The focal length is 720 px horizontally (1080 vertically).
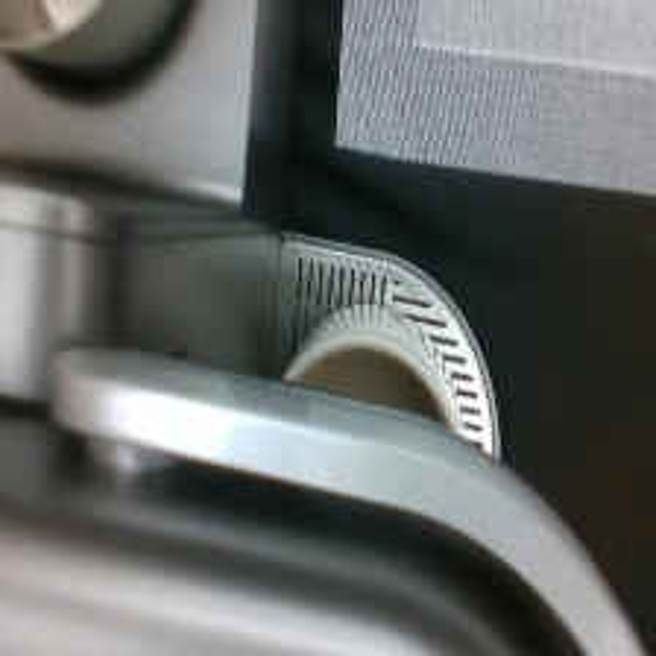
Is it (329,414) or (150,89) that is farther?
(150,89)

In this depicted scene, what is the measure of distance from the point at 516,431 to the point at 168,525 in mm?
318

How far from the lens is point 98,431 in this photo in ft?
0.416

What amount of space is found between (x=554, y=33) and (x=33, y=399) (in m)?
0.328

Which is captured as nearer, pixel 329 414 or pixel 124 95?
pixel 329 414

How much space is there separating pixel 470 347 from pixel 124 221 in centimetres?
25.8

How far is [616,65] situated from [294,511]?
1.082ft

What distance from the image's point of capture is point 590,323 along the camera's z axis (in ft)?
1.324

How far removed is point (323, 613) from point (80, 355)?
0.058 m

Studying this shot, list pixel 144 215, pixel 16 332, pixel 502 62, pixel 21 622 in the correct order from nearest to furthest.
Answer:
pixel 21 622 → pixel 16 332 → pixel 144 215 → pixel 502 62

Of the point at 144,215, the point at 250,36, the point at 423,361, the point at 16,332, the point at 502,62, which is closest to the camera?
the point at 16,332

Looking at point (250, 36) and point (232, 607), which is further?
point (250, 36)

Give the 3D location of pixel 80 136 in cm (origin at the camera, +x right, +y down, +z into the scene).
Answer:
(-9.9, -5.0, 28.0)

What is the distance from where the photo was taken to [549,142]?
399 mm

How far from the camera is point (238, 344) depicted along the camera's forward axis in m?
0.296

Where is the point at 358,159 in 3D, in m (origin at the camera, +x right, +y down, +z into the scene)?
(0.011, -0.064, 0.404)

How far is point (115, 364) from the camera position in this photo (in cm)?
13.4

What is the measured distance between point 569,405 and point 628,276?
57 mm

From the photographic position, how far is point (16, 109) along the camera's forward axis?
28.1 centimetres

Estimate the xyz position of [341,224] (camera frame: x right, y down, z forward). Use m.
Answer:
(0.002, -0.040, 0.407)

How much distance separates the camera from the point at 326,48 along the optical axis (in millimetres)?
402

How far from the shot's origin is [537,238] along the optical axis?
15.84 inches

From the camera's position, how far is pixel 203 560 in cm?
11.5
